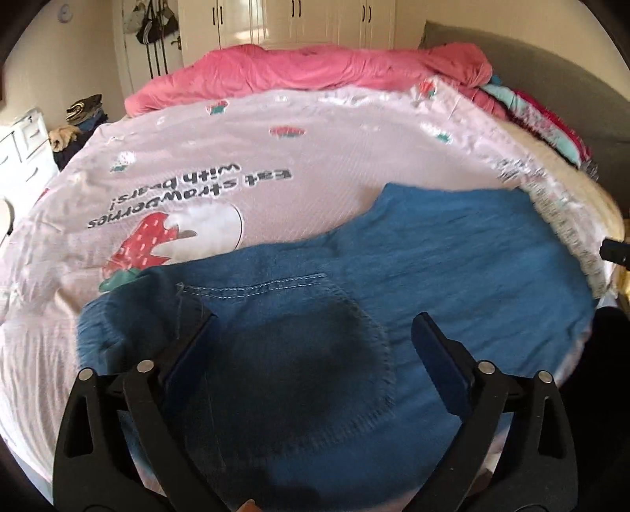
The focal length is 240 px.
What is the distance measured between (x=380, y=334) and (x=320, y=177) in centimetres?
19.3

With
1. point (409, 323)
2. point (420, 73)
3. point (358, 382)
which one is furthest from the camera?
point (420, 73)

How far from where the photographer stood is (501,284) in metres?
0.152

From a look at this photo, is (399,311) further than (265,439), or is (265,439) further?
(399,311)

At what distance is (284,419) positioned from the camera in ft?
0.303

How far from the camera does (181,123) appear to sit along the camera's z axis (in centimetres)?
41.3

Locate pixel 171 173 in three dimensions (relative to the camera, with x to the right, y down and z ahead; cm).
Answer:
(-18.8, -10.2, 26.8)

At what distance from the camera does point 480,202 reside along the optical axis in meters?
0.225

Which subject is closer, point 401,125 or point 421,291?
point 421,291

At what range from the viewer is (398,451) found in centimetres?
8.4

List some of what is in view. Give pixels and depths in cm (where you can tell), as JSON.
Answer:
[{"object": "grey headboard", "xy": [551, 90]}, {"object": "back pocket", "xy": [315, 343], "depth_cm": 12.0}, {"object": "pink duvet", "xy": [315, 71], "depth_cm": 63.3}, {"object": "pink strawberry blanket", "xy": [236, 138], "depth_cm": 34.1}]

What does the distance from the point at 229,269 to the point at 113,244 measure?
0.550 feet

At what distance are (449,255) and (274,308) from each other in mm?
137

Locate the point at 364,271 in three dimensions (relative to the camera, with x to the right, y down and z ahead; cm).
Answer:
(3.2, 1.3, 15.7)

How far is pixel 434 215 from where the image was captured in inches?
7.92

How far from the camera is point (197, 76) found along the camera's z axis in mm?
528

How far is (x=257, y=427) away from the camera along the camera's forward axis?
0.291 ft

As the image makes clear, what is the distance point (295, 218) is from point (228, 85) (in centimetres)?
64.4
